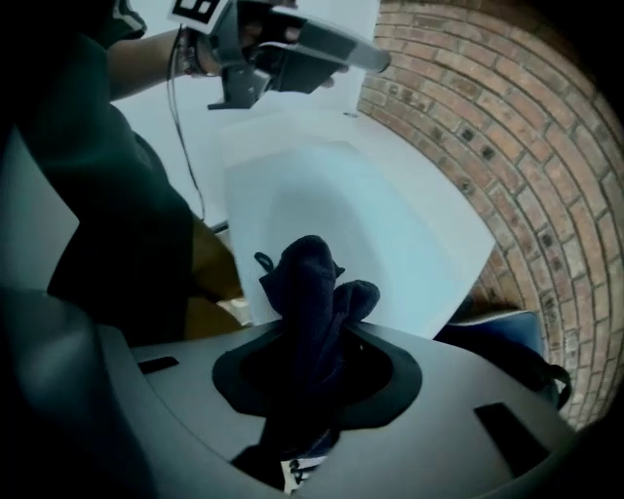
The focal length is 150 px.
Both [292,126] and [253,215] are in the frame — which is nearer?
[253,215]

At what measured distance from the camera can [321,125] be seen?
1.339 ft

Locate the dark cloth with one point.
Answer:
(309,282)

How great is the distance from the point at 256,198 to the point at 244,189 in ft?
0.091

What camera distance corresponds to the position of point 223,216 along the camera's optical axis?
928 millimetres

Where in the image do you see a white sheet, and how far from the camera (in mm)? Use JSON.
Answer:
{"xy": [370, 225], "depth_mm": 177}

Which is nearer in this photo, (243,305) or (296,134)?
(296,134)

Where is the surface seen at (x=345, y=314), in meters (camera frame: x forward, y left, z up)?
(0.096, -0.020, -0.046)

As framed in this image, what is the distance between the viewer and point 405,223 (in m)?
0.184

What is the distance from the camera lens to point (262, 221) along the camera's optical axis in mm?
164

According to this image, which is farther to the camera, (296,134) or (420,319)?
(296,134)

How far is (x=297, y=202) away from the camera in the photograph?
181 mm

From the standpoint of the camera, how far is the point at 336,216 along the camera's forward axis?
177 millimetres

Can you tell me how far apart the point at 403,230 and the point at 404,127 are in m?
0.531

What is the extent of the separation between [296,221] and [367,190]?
0.379ft

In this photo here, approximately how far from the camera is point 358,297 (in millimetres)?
105

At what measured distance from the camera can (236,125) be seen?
39.9cm

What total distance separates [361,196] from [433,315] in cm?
18.1

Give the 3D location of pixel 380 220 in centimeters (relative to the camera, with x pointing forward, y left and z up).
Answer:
(18.1, -8.4, 3.6)
